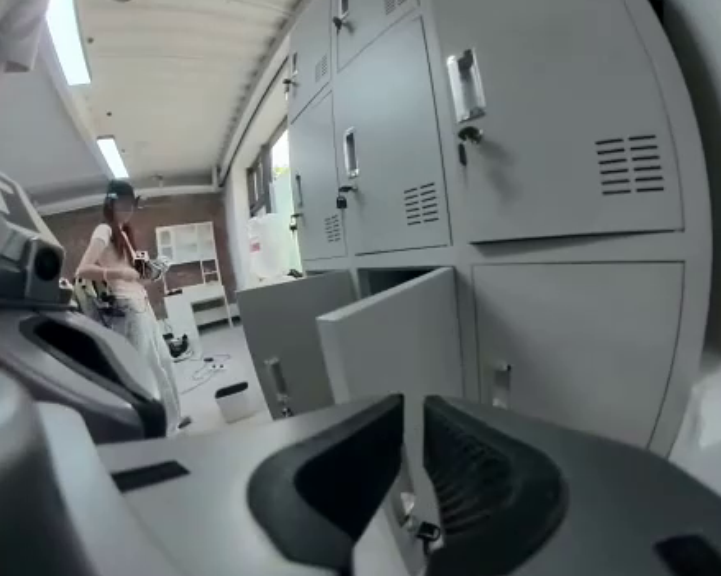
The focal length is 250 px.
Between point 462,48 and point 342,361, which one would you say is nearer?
point 342,361

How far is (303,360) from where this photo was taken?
1.797 ft

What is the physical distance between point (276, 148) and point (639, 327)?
3.591 meters

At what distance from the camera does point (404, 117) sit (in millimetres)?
364

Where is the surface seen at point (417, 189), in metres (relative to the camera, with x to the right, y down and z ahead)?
(0.089, -0.161, 0.375)

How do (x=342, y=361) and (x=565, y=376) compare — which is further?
(x=565, y=376)

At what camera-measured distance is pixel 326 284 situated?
566 millimetres

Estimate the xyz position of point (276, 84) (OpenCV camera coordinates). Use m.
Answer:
(-0.868, -1.843, 1.902)

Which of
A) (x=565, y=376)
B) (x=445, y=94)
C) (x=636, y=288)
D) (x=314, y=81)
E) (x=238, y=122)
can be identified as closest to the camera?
(x=636, y=288)

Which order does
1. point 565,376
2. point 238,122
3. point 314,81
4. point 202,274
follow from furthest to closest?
point 202,274 → point 238,122 → point 314,81 → point 565,376

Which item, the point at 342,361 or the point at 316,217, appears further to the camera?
the point at 316,217

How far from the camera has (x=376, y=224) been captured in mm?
475

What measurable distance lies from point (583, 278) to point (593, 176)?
11.5 centimetres

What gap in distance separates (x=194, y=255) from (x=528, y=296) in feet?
16.523

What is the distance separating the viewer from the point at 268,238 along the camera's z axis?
5.930 ft

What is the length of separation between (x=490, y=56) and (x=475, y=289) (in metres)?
0.330

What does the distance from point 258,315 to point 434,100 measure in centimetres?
49.7

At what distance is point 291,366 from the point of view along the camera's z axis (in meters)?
0.535

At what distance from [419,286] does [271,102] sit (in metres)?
2.870

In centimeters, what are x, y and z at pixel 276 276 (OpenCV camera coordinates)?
(-63.8, -8.3, 189.7)

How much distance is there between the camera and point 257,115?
2.403 metres

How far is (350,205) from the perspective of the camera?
53.3 cm

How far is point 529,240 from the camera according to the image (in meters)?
0.249
